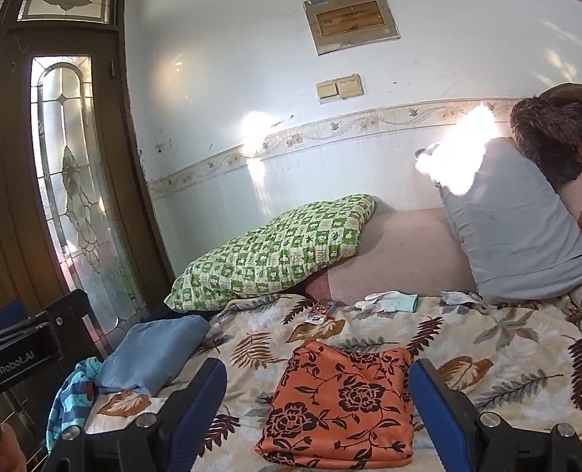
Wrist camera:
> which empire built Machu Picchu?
the Inca Empire
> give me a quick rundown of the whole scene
A bed with a leaf-print cover sits against a pale wall that has a decorative border strip, with pillows and cushions along the back and folded cloths in front. A dark door with a patterned glass panel is on the left, and bright sunlight patches fall on the wall. Parts of a device or gripper show along the bottom and left edges.
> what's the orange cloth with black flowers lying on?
It's lying on a cream bed cover printed with brown and dark leaves.
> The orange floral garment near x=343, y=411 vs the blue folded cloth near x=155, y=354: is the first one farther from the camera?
No.
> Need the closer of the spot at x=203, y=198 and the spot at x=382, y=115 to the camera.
The spot at x=382, y=115.
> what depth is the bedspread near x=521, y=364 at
Approx. 37.7 centimeters.
